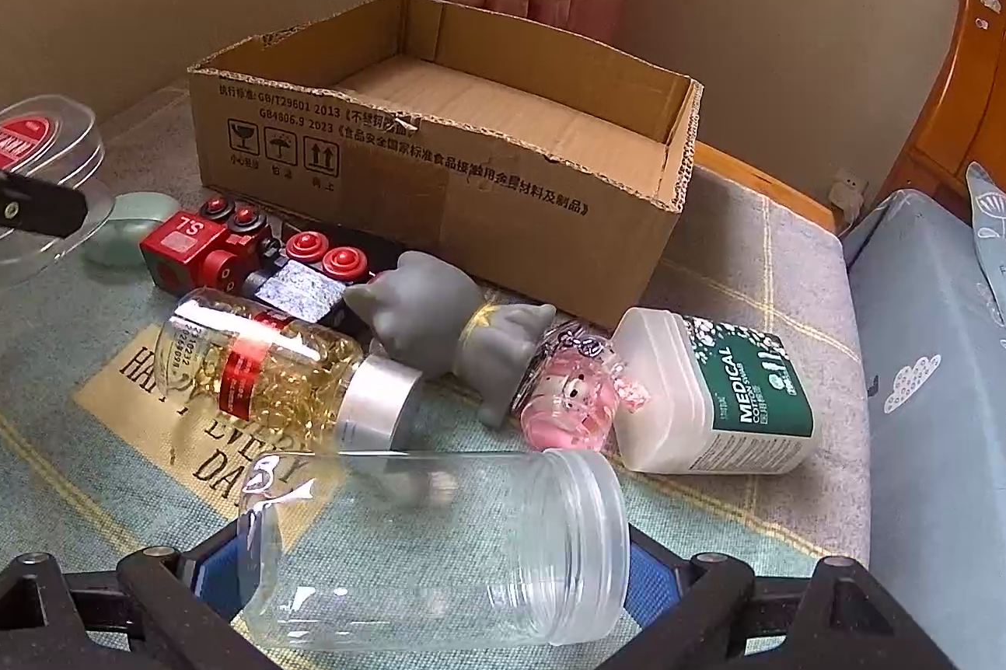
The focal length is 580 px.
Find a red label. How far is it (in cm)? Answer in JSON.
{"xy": [248, 351], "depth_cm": 18.6}
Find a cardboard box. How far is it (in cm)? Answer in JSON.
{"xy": [525, 151], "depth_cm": 22.1}
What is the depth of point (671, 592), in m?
0.101
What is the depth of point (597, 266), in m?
0.247
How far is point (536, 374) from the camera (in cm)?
21.6
